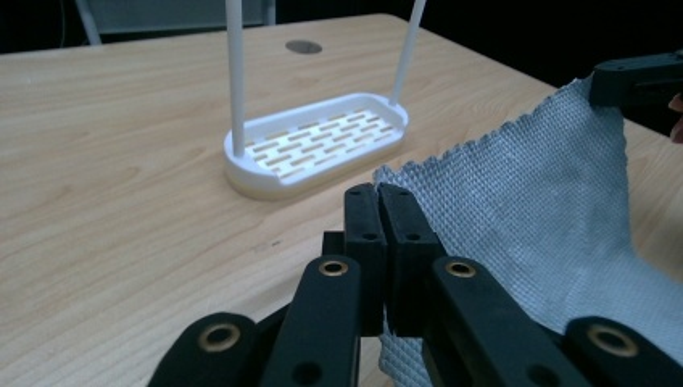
> Please report the distance between the lens and the surface at column 627, row 308.
205 millimeters
> Please report the distance between the lens and the surface at column 390, row 31.
572 millimeters
> Please report the distance between the lens and the surface at column 136, row 49.
398 millimeters
> Please report the distance between the lens and the surface at column 211, row 303.
186 millimeters
> Please report the distance between the lens and the surface at column 195, row 224.
222 millimeters
